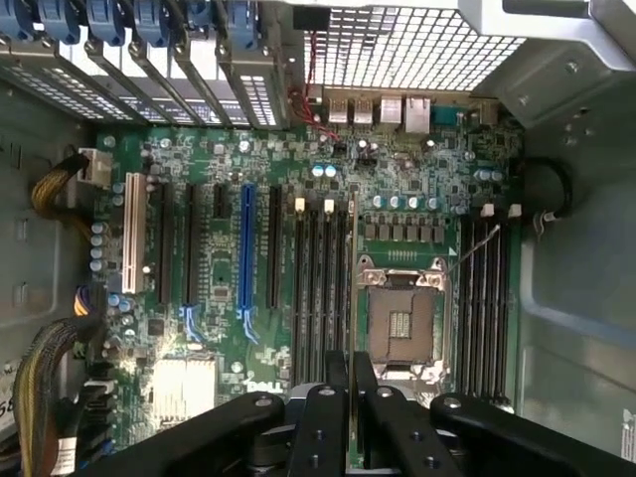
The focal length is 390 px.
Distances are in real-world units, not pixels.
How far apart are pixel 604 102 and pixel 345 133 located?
6.24 inches

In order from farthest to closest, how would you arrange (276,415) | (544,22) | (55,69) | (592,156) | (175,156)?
(175,156), (592,156), (55,69), (544,22), (276,415)

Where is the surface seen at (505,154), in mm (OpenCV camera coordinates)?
(144, -68, 298)

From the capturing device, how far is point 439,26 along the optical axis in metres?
0.178

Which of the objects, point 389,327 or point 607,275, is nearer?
point 607,275

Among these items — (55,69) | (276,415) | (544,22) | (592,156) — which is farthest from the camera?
(592,156)

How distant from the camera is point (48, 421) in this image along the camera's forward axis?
8.49 inches

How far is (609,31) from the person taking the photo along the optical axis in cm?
16.3

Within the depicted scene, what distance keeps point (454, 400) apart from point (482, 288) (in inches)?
8.39

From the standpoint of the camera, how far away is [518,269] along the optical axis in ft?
0.975

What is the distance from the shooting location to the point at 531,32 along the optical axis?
16.2 cm

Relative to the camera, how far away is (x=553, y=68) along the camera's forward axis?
0.625ft

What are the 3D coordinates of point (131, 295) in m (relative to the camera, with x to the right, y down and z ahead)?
(-0.138, 0.039, 0.290)

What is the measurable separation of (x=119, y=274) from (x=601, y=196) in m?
0.317

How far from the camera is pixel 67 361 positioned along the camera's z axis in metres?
0.277

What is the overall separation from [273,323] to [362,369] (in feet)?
0.557

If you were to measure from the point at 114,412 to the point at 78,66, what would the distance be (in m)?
0.238

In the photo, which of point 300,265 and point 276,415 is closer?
point 276,415

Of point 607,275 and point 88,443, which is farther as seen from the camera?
point 88,443

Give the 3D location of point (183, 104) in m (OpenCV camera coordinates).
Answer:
(-0.086, -0.088, 0.249)

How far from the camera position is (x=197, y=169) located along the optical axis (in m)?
0.293

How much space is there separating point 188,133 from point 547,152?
25.8 cm

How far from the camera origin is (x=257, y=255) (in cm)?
29.3
